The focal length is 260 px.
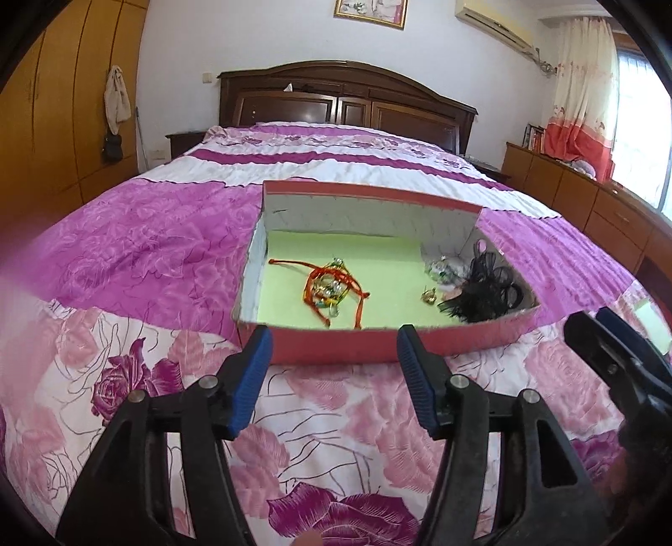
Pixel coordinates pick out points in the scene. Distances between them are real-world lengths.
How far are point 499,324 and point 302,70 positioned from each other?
1991mm

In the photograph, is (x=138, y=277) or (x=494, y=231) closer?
(x=138, y=277)

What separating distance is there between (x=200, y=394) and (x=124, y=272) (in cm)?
25.8

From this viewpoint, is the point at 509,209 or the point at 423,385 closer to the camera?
the point at 423,385

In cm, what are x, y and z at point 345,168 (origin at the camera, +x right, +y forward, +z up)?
(3.6, 66.3, 26.9)

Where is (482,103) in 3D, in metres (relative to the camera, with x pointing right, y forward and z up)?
(1.305, 1.617, 1.423)

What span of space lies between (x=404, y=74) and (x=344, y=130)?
0.84 m

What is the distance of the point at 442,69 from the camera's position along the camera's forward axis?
4.834 ft

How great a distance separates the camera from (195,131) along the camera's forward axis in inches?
57.79

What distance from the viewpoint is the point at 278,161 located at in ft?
2.47

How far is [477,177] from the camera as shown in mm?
1064

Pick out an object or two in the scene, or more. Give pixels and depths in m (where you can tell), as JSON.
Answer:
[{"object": "small earring", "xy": [429, 296], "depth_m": 0.253}, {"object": "red cord bracelet", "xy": [332, 286]}, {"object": "quilt", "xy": [126, 261], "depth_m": 0.240}, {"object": "black hairpiece", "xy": [487, 290], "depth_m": 0.219}, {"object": "red box", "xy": [378, 351], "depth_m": 0.176}]

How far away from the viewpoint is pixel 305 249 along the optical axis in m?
0.29

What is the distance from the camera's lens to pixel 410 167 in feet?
2.83

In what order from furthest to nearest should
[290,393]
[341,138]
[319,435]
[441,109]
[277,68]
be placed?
[441,109] → [277,68] → [341,138] → [290,393] → [319,435]

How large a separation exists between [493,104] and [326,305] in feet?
8.15

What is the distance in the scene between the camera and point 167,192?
434mm

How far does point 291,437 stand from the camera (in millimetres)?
132
